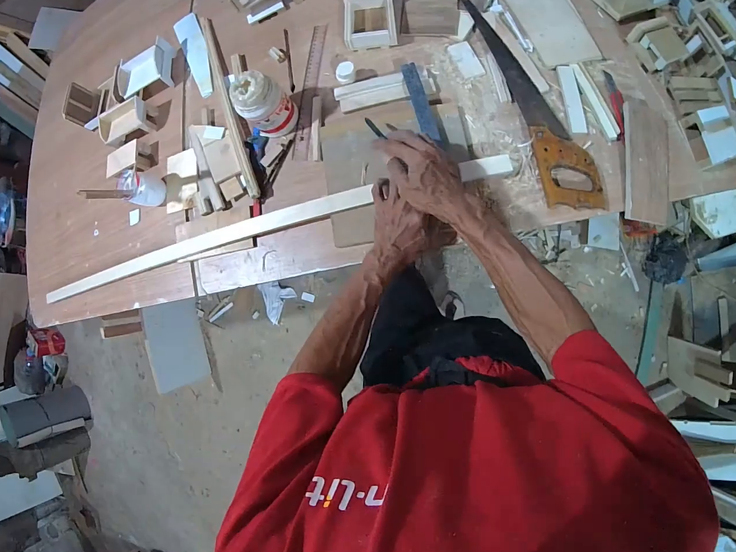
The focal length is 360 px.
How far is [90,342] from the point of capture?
1566mm

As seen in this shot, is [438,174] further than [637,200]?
No

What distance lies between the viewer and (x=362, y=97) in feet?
1.86

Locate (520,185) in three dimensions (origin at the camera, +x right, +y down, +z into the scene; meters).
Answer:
(0.247, -0.145, 0.531)

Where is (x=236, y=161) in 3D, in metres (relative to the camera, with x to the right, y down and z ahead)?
(-0.239, -0.205, 0.594)

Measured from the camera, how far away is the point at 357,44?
55.8cm

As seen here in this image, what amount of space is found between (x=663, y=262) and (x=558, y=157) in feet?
3.75

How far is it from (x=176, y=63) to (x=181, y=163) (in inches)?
11.12

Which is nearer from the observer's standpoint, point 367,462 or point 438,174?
point 367,462

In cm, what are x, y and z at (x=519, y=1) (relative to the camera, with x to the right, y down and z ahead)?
(30.3, -54.4, 51.0)

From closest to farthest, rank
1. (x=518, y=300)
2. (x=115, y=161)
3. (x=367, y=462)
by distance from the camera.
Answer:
(x=367, y=462) → (x=518, y=300) → (x=115, y=161)

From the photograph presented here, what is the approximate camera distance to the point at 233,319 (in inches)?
57.40

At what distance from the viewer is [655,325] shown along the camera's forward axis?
1163mm

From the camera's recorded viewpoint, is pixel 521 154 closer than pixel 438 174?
No

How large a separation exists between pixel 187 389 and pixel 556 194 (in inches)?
66.87

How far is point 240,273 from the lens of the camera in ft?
2.01

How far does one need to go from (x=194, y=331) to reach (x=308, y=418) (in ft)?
4.22

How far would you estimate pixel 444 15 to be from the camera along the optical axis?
532 millimetres

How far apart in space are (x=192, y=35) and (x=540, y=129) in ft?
2.60

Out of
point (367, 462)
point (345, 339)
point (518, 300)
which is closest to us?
point (367, 462)

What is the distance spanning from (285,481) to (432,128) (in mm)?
510

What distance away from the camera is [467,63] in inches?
21.11

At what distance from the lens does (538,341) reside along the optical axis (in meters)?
0.35
